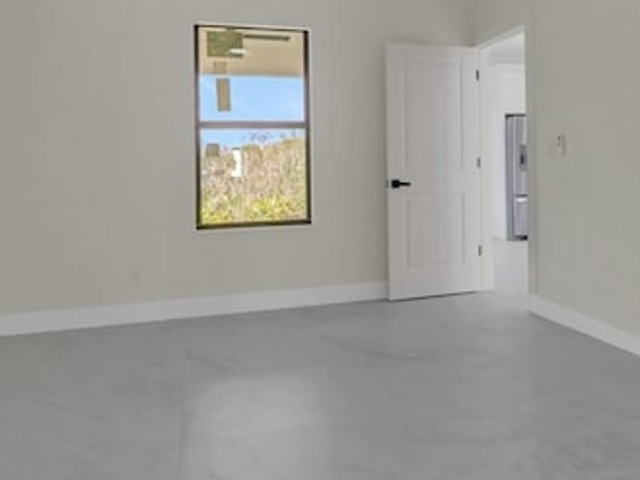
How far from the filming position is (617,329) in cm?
345

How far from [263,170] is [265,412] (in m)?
2.49

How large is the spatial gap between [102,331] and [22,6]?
7.57 ft

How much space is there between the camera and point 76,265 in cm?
458

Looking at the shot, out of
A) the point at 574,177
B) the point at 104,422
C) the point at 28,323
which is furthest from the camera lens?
the point at 28,323

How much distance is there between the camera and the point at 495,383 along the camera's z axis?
2.99m

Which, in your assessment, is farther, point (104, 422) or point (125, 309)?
point (125, 309)

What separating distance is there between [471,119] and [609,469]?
11.3 ft

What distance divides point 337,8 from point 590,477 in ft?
12.9

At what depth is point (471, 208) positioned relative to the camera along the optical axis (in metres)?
5.08

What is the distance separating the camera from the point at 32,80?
173 inches

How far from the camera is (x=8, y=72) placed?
4.37 meters

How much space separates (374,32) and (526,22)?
1.28m

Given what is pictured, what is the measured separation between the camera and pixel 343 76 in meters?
4.86

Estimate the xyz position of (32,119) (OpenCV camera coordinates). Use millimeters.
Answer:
(-1978, -856, 4434)

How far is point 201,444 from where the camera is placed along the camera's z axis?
254cm

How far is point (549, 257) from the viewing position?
4085mm

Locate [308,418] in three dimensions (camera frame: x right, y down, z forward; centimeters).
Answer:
(-4, 76, 271)

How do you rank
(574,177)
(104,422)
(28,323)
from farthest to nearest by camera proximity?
1. (28,323)
2. (574,177)
3. (104,422)

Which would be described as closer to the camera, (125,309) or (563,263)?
(563,263)

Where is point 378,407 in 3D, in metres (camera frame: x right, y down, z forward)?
(0.27, 0.74, 2.78)

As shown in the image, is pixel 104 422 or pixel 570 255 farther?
pixel 570 255
